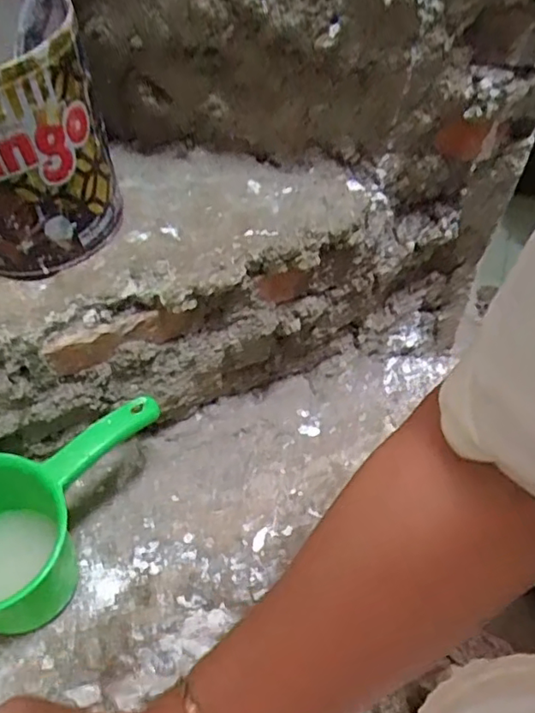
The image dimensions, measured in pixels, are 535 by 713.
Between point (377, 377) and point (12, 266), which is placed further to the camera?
point (377, 377)

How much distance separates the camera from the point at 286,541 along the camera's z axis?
0.58 meters

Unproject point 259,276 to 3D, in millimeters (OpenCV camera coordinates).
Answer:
(-9, -67, 543)

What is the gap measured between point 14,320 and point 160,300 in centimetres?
12.0

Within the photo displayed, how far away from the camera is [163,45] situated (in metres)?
0.52

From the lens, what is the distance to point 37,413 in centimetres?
51.3

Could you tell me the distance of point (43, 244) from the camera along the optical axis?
48.3cm

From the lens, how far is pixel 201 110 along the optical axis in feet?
1.82

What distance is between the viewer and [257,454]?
25.32 inches

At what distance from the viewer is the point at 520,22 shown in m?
0.49

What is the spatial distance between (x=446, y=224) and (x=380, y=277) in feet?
0.24

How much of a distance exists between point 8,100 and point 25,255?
12.4 cm

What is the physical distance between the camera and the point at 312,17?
1.648 ft

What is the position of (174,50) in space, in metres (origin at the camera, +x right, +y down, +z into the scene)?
(-0.079, -0.242, 0.522)

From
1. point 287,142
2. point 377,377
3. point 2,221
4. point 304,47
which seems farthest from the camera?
point 377,377

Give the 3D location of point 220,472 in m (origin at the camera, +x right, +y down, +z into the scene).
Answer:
(-0.051, 0.125, 0.622)

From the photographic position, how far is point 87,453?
1.585 feet

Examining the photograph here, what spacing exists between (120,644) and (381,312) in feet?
1.45

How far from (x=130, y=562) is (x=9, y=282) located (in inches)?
11.20

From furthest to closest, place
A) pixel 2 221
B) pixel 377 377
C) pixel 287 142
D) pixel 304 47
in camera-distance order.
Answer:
pixel 377 377, pixel 287 142, pixel 304 47, pixel 2 221

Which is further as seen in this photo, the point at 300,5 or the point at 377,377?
the point at 377,377

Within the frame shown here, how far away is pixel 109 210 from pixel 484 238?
365 millimetres

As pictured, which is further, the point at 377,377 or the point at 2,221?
the point at 377,377
